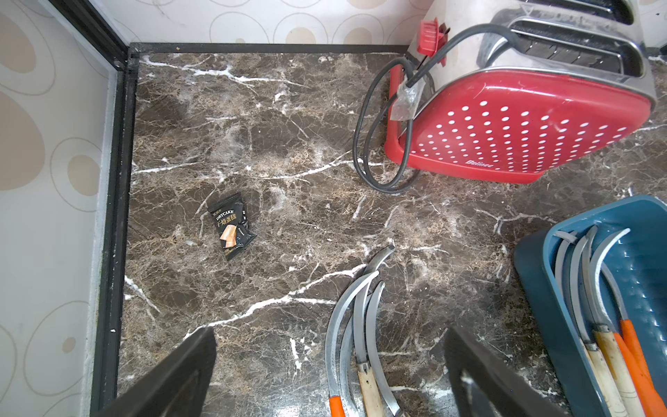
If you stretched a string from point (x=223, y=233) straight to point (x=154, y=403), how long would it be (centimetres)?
29.0 centimetres
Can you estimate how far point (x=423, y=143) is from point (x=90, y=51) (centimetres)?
55.1 centimetres
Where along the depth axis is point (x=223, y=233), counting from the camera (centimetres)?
33.1 centimetres
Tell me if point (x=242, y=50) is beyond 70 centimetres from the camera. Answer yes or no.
no
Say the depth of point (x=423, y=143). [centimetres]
33.3 centimetres
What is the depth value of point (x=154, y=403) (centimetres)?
6.2 centimetres
